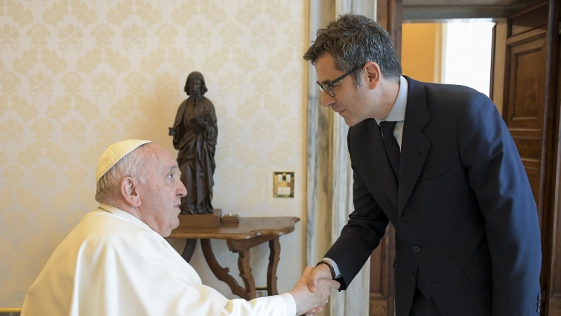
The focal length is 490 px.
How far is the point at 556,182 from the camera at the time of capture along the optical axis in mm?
3740

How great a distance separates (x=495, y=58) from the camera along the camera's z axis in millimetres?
4730

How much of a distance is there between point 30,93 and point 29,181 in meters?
0.64

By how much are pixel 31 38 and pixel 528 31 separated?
3860mm

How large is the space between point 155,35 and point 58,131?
100cm

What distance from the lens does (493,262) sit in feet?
5.40

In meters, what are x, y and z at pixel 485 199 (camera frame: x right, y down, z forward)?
(0.67, 0.13, 1.60)

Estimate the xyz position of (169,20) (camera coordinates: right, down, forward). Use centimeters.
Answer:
(-79, -98, 352)

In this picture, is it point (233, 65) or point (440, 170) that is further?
point (233, 65)

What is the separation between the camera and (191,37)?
3527mm

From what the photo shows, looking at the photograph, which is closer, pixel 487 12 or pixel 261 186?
pixel 261 186

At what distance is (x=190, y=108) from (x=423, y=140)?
1.92 m

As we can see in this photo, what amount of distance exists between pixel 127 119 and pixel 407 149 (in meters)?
2.39

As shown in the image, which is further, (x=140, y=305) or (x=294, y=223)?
(x=294, y=223)

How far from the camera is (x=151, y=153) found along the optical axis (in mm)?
1817

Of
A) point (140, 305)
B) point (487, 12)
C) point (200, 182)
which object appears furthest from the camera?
point (487, 12)

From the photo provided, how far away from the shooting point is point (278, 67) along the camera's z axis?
140 inches

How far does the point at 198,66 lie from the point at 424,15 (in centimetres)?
209

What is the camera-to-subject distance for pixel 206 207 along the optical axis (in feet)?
11.0

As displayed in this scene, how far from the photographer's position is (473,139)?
161 cm

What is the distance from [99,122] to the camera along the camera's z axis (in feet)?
11.8

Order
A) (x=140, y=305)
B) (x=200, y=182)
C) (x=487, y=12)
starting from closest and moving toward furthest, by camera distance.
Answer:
(x=140, y=305) → (x=200, y=182) → (x=487, y=12)

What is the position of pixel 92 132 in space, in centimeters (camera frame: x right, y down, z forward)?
(-137, -19, 360)
